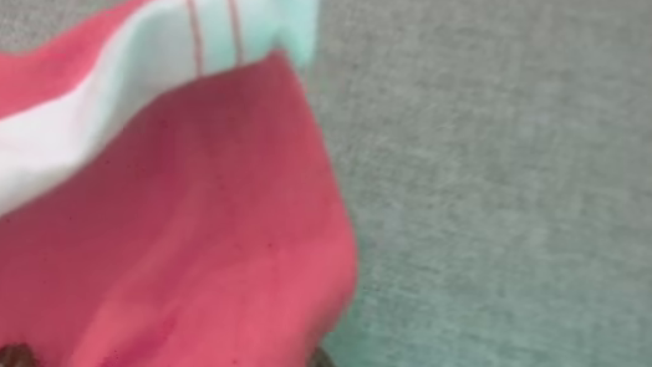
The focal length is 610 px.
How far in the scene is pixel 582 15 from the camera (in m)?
0.135

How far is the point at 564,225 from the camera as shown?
11.2cm

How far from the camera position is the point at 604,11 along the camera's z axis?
0.136m

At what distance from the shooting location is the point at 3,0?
12.5cm

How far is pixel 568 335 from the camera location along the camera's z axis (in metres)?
0.103

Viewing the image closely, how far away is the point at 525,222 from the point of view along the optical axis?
11.1 cm

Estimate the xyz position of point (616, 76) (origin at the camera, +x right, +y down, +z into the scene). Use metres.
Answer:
(0.048, -0.017, 0.128)

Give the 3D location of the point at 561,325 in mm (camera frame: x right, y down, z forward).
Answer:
(35, 22, 104)

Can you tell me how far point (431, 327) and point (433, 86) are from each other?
45 millimetres

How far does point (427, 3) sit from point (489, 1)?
1.1 centimetres

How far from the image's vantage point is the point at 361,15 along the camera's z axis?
130 mm

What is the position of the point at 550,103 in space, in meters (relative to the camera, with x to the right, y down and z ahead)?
(0.037, -0.012, 0.124)

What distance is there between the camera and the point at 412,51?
0.126 metres

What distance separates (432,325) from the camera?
101 millimetres
